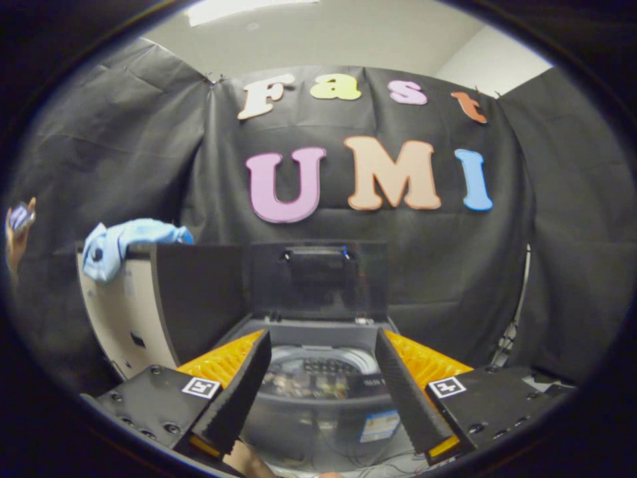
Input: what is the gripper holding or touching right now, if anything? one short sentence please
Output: the gripper isn't holding anything.
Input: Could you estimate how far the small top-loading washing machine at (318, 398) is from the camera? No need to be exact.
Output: 23 centimetres
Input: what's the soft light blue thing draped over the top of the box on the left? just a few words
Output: a piece of light blue cloth
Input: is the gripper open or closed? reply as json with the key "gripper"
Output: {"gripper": "open"}
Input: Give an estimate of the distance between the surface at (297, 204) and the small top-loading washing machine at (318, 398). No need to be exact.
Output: 63 centimetres
